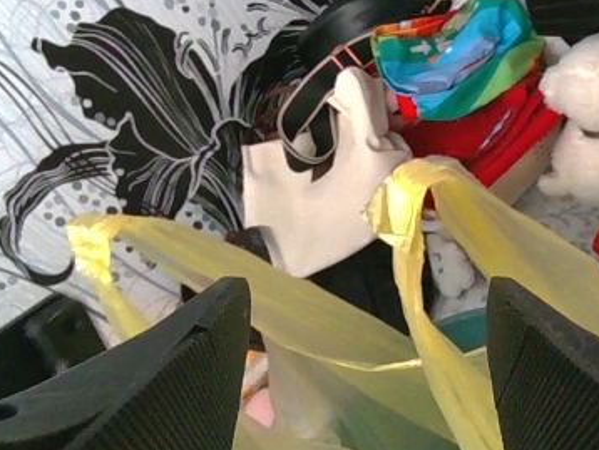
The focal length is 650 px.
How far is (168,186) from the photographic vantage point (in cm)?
91.1

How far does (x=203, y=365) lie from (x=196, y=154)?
833mm

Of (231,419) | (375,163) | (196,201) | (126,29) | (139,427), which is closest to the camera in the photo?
(139,427)

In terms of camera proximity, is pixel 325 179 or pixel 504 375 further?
pixel 325 179

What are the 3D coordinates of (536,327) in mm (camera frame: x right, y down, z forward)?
(39, 17, 103)

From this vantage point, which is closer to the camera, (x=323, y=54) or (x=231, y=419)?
(x=231, y=419)

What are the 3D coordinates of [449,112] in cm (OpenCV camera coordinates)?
(18.3, -13.7, 77.8)

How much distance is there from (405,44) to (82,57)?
1.285 feet

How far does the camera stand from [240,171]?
0.98 meters

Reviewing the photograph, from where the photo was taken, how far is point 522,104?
2.474 ft

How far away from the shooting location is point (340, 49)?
82.1cm

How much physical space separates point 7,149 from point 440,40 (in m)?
0.54

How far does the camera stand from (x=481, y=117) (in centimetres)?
77.7

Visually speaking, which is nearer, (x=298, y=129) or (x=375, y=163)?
(x=375, y=163)

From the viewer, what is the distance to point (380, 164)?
746 millimetres

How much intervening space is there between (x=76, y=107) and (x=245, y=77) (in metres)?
0.24

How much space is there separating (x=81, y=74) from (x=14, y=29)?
87 mm

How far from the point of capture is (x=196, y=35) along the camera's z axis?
87.3 cm

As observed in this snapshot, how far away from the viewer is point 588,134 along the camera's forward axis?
703mm

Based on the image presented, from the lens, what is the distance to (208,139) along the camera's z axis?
93.0cm

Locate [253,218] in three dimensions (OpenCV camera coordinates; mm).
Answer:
(-62, -10, 916)

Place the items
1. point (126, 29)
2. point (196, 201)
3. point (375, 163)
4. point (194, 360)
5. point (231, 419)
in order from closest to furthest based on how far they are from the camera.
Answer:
point (194, 360)
point (231, 419)
point (375, 163)
point (126, 29)
point (196, 201)

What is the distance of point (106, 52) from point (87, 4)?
5.9cm
